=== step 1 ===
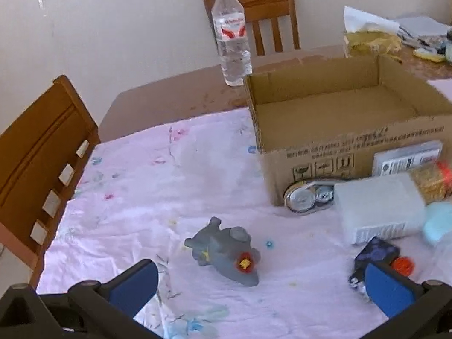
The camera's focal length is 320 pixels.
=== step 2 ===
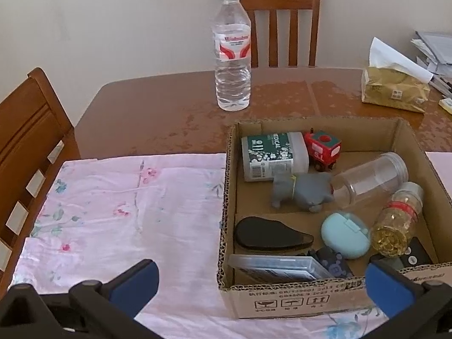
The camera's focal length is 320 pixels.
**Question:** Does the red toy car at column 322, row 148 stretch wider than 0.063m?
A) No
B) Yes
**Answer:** A) No

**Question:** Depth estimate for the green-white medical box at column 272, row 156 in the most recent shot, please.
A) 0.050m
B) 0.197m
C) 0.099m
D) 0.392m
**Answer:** D) 0.392m

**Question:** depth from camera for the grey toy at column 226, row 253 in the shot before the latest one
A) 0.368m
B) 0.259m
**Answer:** B) 0.259m

